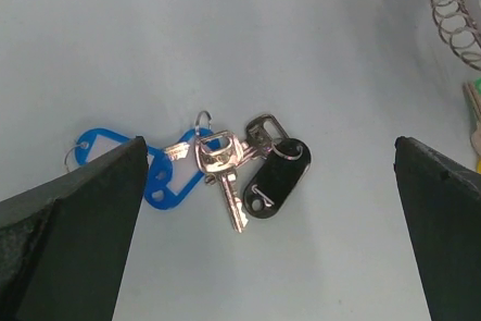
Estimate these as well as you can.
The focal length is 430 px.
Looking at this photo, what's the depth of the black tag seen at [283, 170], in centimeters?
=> Approximately 23.3 centimeters.
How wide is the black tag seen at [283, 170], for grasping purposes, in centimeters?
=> Approximately 2.1 centimeters.
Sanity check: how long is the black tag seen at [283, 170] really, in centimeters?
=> Approximately 4.9 centimeters.
